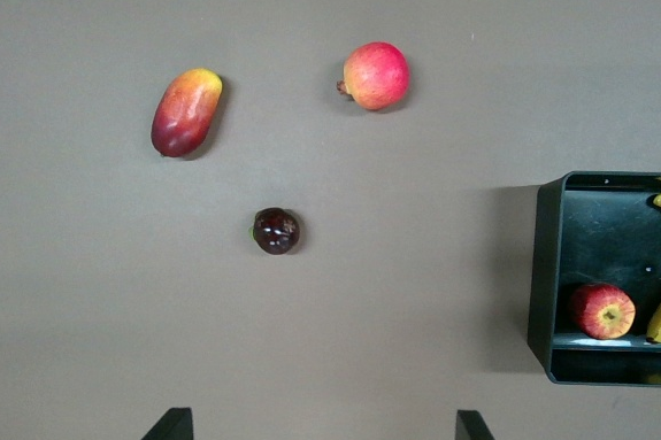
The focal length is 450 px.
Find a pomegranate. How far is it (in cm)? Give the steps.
Pixel: (375, 70)
Opposite edges: (358, 103), (395, 46)
Size in the image = sqrt((395 - 358)**2 + (103 - 46)**2) = 68 px
Real size ~ 7.6 cm
Depth = focal length * real size / size in the image = 450 * 7.6 / 68 = 50.3 cm
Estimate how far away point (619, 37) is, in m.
0.552
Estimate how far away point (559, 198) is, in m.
0.492
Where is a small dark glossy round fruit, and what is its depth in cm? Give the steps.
Pixel: (275, 231)
Opposite edges: (258, 213), (293, 248)
Size in the image = sqrt((293 - 258)**2 + (248 - 213)**2) = 49 px
Real size ~ 6.2 cm
Depth = focal length * real size / size in the image = 450 * 6.2 / 49 = 56.9 cm
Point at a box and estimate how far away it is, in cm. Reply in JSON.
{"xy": [602, 231], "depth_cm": 58.4}
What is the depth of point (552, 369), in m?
0.541
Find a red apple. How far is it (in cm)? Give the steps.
Pixel: (602, 310)
Opposite edges: (601, 283), (601, 339)
Size in the image = 339 - 283 = 56 px
Real size ~ 6.9 cm
Depth = focal length * real size / size in the image = 450 * 6.9 / 56 = 55.4 cm
